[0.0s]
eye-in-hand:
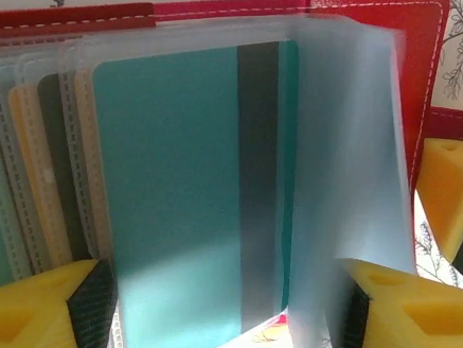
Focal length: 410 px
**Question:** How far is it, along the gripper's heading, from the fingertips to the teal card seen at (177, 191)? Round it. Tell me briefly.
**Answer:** 1 centimetre from the fingertips.

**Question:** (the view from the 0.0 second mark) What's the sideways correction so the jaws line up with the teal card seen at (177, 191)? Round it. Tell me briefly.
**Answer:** Best guess: 1 centimetre left.

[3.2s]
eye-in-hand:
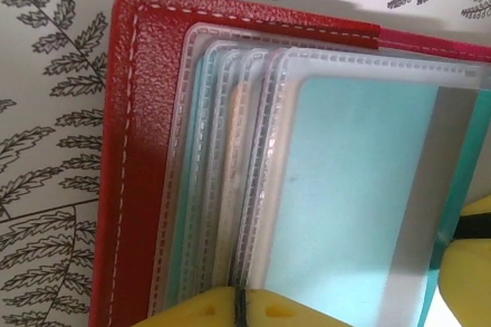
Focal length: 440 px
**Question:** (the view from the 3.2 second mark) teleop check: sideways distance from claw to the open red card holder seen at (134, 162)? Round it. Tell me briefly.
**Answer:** Probably 2 centimetres left.

